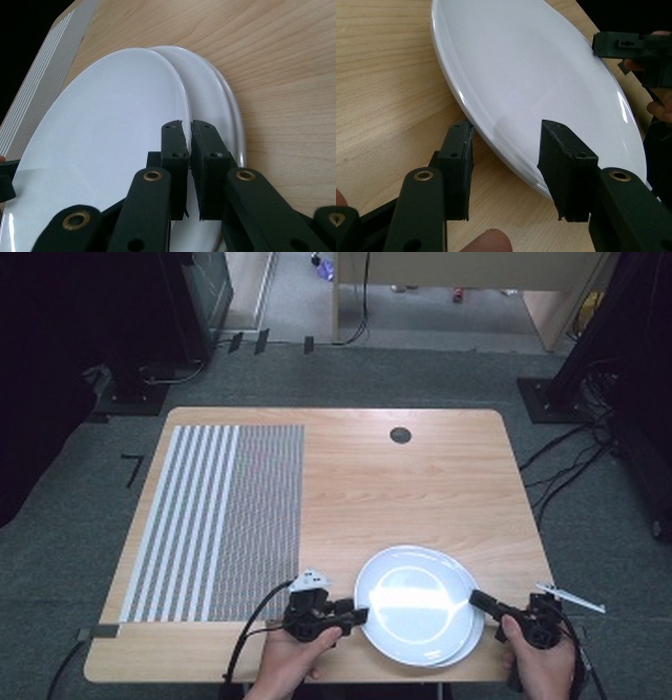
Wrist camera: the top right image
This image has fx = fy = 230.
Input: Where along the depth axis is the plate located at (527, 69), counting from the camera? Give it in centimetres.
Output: 19.6
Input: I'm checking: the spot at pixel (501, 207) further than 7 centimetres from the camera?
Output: yep
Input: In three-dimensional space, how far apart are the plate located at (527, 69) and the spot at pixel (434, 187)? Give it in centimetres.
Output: 15.4
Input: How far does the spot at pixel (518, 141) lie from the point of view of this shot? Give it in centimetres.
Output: 13.1
